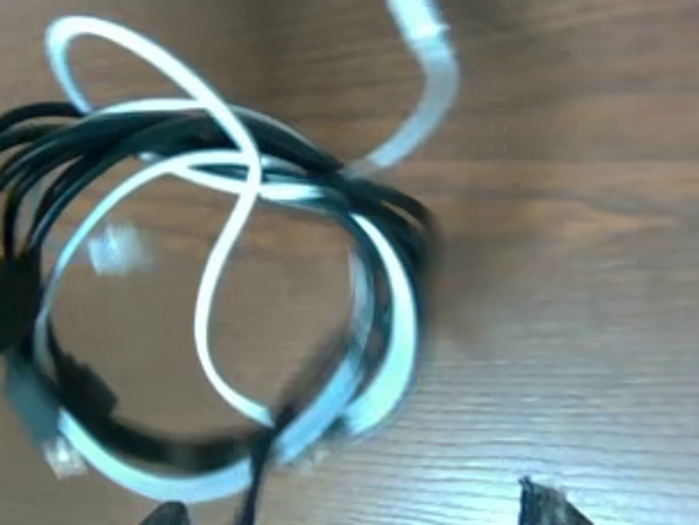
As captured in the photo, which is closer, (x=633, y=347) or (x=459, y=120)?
(x=633, y=347)

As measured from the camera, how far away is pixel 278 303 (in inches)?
13.52

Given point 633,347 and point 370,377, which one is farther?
point 370,377

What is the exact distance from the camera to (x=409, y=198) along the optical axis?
31.7 cm

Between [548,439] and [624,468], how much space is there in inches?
1.15

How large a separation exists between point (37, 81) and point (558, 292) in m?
0.307

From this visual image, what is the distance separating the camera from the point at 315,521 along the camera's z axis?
33.2 centimetres

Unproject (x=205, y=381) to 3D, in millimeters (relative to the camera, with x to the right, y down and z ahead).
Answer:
(-71, 59, 361)

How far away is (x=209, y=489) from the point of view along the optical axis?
358 millimetres

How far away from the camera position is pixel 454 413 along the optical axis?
304 mm

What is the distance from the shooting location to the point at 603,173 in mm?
283

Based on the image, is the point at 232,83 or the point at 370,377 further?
the point at 232,83

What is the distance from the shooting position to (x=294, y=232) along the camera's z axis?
341 millimetres

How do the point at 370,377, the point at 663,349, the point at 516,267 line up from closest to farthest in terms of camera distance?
the point at 663,349, the point at 516,267, the point at 370,377

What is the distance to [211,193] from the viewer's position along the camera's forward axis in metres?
0.362

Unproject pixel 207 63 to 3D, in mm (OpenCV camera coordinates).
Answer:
(-69, -96, 366)

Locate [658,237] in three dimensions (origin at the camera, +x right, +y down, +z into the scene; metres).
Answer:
(0.112, -0.009, 0.273)

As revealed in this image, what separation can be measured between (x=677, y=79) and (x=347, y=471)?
0.672 ft

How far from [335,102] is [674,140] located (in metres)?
0.141

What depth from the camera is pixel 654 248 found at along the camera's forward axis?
10.78 inches

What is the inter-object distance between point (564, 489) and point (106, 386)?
238 millimetres

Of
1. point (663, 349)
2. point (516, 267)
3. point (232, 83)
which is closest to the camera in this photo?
point (663, 349)

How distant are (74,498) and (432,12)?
30.8 cm
